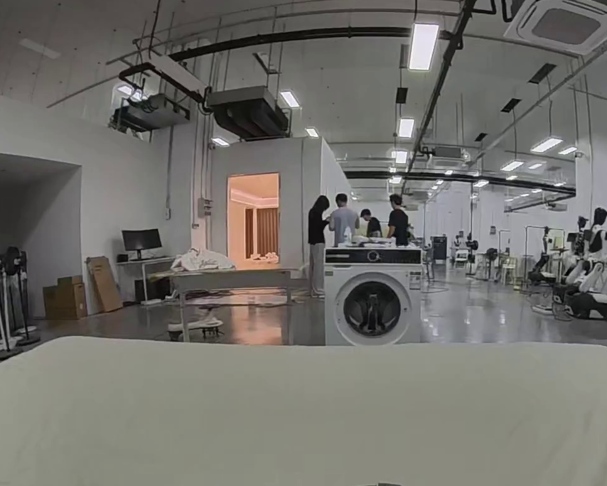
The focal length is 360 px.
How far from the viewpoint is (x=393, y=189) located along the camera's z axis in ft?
26.485

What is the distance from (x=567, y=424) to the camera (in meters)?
0.410

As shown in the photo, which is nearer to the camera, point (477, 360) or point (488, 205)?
point (477, 360)

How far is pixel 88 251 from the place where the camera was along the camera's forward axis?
5295 mm

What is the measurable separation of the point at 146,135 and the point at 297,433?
776.6 cm

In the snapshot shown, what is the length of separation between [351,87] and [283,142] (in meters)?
2.962

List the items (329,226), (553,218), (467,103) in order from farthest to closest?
1. (467,103)
2. (553,218)
3. (329,226)

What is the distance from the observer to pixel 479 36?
232.20 inches

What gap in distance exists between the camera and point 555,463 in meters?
0.322

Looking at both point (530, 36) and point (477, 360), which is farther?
point (530, 36)

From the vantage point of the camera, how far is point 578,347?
0.819 meters

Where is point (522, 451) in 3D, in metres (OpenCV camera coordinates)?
(0.301, 0.282, 0.368)

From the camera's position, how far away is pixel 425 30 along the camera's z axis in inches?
142.77

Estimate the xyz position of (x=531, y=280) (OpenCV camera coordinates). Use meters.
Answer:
(4.789, 0.612, 6.496)

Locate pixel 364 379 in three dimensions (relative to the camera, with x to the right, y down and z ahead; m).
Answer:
(0.126, 0.290, 0.715)

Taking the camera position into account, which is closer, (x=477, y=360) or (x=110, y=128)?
(x=477, y=360)

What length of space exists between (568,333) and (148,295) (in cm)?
632.8

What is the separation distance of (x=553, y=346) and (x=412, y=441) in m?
0.714

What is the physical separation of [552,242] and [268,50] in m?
7.518

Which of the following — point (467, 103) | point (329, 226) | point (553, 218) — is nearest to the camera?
point (329, 226)

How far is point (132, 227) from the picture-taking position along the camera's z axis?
6.360 metres

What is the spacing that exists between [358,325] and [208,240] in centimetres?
587.1

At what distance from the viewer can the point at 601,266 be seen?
3646 millimetres
